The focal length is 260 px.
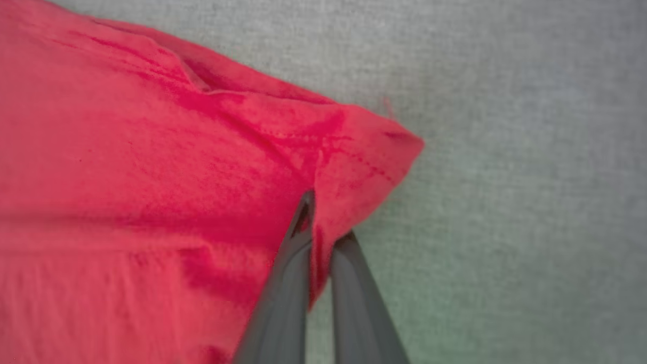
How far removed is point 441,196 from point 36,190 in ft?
0.67

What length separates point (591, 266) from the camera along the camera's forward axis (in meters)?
0.11

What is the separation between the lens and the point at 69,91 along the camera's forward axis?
12.7 cm

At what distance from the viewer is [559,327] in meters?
0.11

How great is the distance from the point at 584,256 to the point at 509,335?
0.158ft

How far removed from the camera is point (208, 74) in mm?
122

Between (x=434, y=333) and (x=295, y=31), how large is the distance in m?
0.15

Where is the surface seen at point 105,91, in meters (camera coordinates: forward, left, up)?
(0.125, 0.110, 0.046)

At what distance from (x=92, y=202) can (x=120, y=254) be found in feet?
0.11

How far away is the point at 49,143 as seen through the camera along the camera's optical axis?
12.7cm

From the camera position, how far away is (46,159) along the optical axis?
126mm

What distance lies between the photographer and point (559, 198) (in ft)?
0.37

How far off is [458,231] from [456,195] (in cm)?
1.6

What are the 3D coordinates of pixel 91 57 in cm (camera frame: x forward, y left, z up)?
(12.7, 12.0, 6.4)

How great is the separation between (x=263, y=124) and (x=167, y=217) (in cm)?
6.6

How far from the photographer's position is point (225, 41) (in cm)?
12.5

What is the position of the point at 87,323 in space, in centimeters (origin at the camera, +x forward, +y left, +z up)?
(12.2, 11.9, -7.1)

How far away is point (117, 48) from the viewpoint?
0.407 ft
